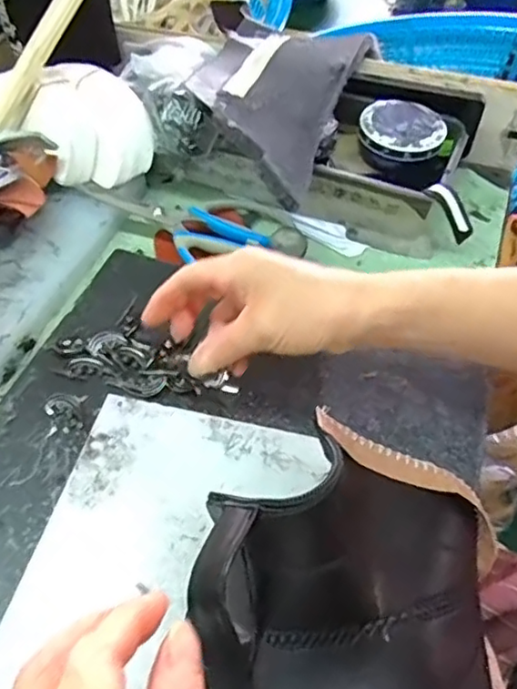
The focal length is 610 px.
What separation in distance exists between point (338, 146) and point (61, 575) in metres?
0.423

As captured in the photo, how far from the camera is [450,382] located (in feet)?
1.363

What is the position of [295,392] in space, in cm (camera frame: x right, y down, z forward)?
(2.5, 3.2, 41.2)

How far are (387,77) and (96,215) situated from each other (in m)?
0.302

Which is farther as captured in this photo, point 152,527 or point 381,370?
point 381,370

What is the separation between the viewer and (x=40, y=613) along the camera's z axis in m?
0.299

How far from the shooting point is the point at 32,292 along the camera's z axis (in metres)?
0.466

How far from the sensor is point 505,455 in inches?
47.14

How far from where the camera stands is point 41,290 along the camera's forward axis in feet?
1.543

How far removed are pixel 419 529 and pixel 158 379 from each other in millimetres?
191

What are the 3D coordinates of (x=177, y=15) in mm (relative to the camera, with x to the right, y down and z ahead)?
(-139, -569, 1058)

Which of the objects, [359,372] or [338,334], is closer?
[338,334]

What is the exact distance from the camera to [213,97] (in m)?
0.502

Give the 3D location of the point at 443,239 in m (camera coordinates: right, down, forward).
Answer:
(0.159, -0.090, 0.530)

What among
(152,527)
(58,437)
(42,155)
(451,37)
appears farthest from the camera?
(451,37)

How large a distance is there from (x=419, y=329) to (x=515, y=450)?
96.7 cm

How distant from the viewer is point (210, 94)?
509 millimetres

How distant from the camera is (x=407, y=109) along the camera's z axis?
0.549m

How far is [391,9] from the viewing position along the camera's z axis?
253.3cm

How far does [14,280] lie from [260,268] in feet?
0.749

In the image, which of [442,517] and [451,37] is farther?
[451,37]

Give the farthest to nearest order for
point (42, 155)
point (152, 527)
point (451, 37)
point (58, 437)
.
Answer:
point (451, 37), point (42, 155), point (58, 437), point (152, 527)

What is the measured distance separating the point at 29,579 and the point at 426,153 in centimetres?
44.0
